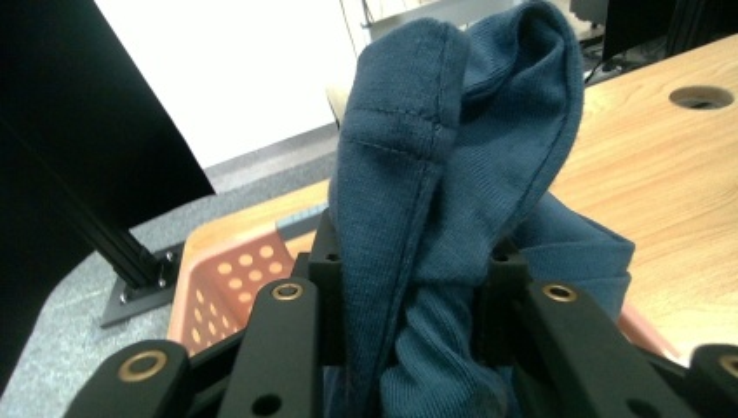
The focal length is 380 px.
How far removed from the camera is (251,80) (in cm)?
163.1

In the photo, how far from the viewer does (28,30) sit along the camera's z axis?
89.8 centimetres

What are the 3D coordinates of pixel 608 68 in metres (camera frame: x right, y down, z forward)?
(1.035, -0.607, 1.621)

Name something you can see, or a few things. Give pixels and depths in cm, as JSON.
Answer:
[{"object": "bunched blue cloth", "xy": [453, 175], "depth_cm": 8.4}]

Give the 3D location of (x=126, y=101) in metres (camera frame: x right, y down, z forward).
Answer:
(-0.694, -0.307, 1.072)

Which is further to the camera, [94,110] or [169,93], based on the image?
[169,93]

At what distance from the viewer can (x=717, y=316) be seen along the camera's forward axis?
0.223 m

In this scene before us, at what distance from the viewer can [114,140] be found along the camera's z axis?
3.627 feet

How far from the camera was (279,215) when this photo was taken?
0.396 metres

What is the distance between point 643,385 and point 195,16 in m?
1.737

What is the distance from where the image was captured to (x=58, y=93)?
982 millimetres

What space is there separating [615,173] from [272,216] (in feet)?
1.075

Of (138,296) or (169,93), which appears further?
(169,93)

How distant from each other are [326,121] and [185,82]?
62.7cm

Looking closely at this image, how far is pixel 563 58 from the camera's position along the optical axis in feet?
0.264

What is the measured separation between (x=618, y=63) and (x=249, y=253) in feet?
6.273

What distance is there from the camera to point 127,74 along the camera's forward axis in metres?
1.040

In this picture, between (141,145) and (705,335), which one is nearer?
(705,335)
